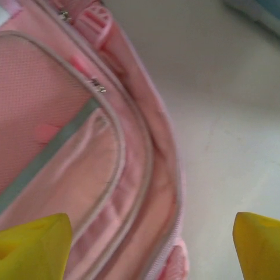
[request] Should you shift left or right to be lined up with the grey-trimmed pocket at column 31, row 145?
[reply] Left.
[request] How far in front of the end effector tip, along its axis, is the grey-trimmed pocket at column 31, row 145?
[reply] Roughly 78 millimeters.
